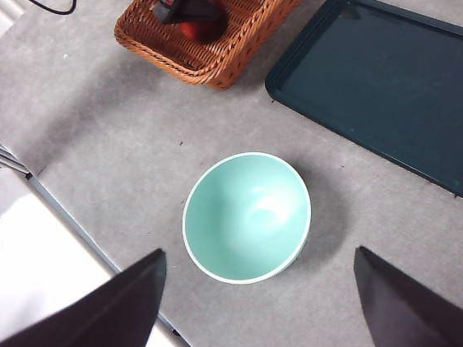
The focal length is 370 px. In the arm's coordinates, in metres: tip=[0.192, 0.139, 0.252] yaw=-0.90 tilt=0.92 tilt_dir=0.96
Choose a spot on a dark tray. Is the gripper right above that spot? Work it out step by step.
Dark tray: pixel (416, 87)
Going straight down, the gripper lands at: (352, 328)
Error right in the image ≈ 0.091 m
Error up in the image ≈ 0.224 m
Image right, in the arm's axes = (cos(yaw), sin(yaw)) = (cos(-0.90), sin(-0.90)) = (0.622, -0.783)
Image up, in the arm's axes = (-sin(yaw), cos(yaw)) = (0.783, 0.622)
Move = error right * image right + error up * image up = 0.091 * (0.622, -0.783) + 0.224 * (0.783, 0.622) = (0.232, 0.068) m
Goal = tip + move = (0.192, 0.139) + (0.232, 0.068) = (0.424, 0.207) m
Length of the move = sqrt(0.232^2 + 0.068^2) = 0.242 m
Lined up (within 0.02 m)? 0.242 >= 0.02, so no
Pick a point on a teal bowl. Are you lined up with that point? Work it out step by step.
Teal bowl: pixel (248, 209)
Going straight down, the gripper lands at: (352, 328)
Error right in the image ≈ -0.091 m
Error up in the image ≈ 0.114 m
Image right, in the arm's axes = (cos(yaw), sin(yaw)) = (cos(-0.90), sin(-0.90)) = (0.622, -0.783)
Image up, in the arm's axes = (-sin(yaw), cos(yaw)) = (0.783, 0.622)
Move = error right * image right + error up * image up = -0.091 * (0.622, -0.783) + 0.114 * (0.783, 0.622) = (0.033, 0.142) m
Goal = tip + move = (0.192, 0.139) + (0.033, 0.142) = (0.225, 0.281) m
Length of the move = sqrt(0.033^2 + 0.142^2) = 0.146 m
Lined up (within 0.02 m)? 0.146 >= 0.02, so no
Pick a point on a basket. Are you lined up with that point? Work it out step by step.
Basket: pixel (263, 7)
Going straight down, the gripper lands at: (352, 328)
Error right in the image ≈ -0.050 m
Error up in the image ≈ 0.319 m
Image right, in the arm's axes = (cos(yaw), sin(yaw)) = (cos(-0.90), sin(-0.90)) = (0.622, -0.783)
Image up, in the arm's axes = (-sin(yaw), cos(yaw)) = (0.783, 0.622)
Move = error right * image right + error up * image up = -0.050 * (0.622, -0.783) + 0.319 * (0.783, 0.622) = (0.219, 0.238) m
Goal = tip + move = (0.192, 0.139) + (0.219, 0.238) = (0.411, 0.377) m
Length of the move = sqrt(0.219^2 + 0.238^2) = 0.323 m
Lined up (within 0.02 m)? 0.323 >= 0.02, so no
